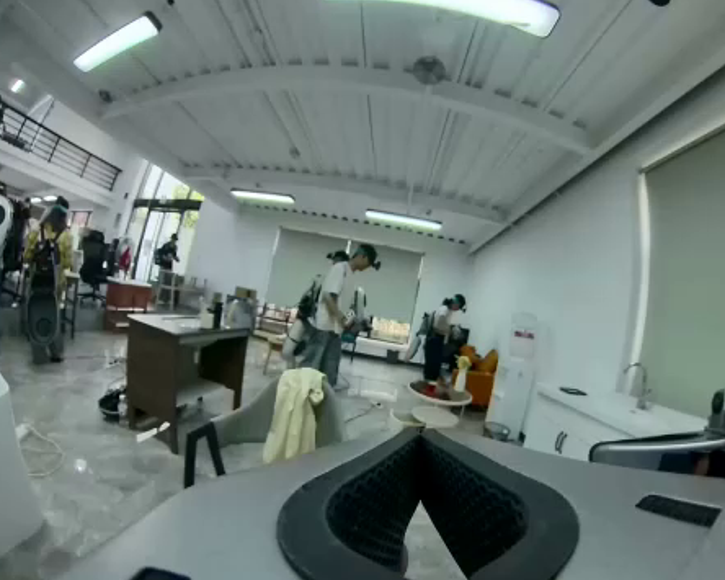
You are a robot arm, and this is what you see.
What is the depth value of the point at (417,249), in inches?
That's 195.8 in.

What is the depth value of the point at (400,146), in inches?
That's 99.0 in.

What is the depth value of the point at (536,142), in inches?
That's 69.6 in.

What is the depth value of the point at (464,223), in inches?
That's 156.7 in.

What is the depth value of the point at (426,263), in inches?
That's 194.5 in.

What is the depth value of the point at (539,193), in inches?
That's 87.4 in.

